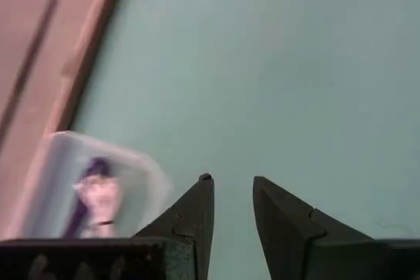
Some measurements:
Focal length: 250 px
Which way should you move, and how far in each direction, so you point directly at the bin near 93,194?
Left by 6.8 inches, then down by 5.1 inches.

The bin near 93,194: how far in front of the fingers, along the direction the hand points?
8.0 inches.

